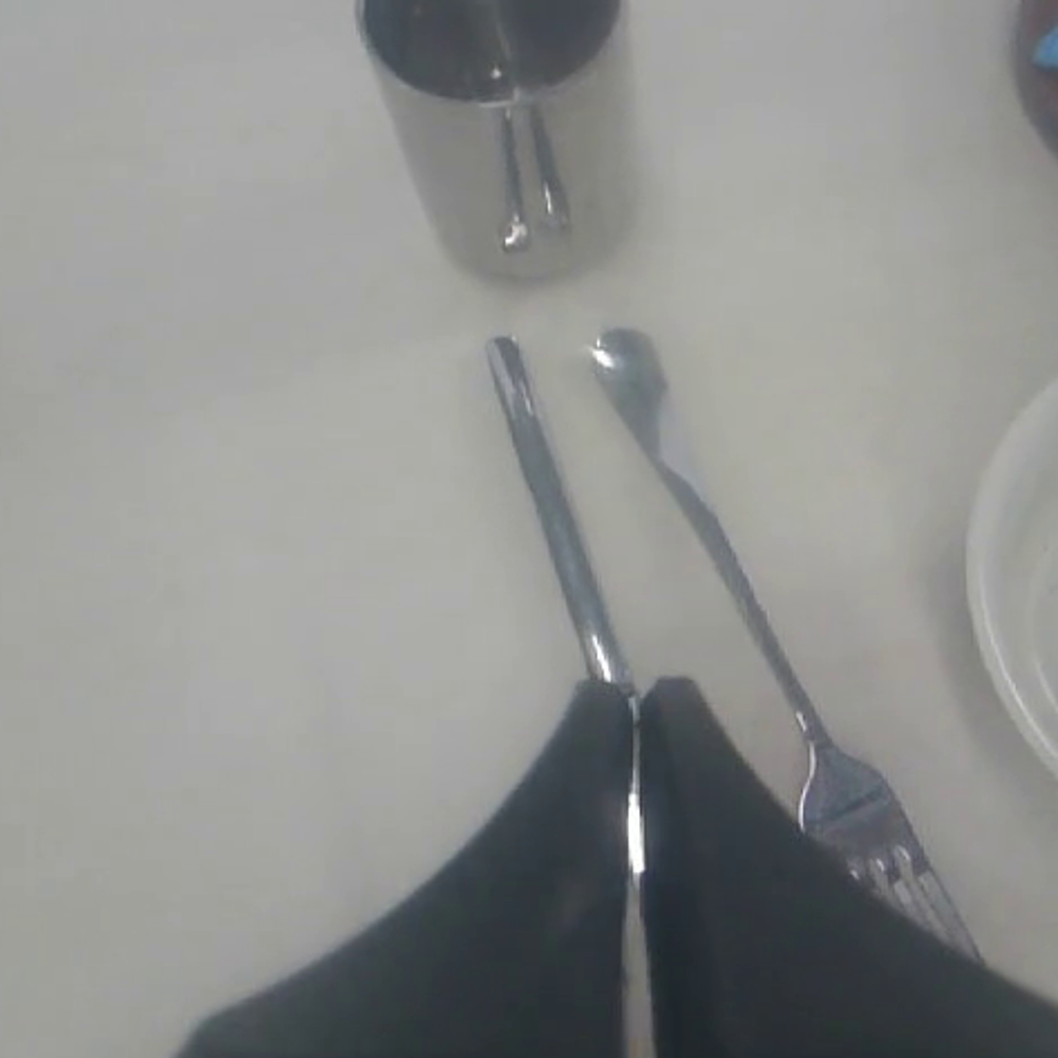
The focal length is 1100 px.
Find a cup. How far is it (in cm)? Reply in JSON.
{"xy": [544, 90], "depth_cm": 26.8}
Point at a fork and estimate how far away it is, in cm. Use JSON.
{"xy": [853, 810], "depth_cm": 27.4}
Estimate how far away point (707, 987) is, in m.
0.06
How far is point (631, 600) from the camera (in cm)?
30.1
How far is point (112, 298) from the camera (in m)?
0.35
